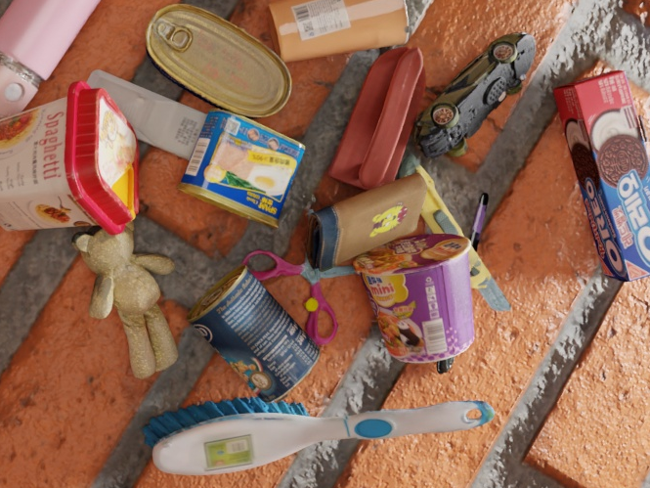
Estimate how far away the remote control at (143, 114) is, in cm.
86.0
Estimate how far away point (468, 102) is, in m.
0.862
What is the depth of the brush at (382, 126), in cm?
86.6
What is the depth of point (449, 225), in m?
0.889
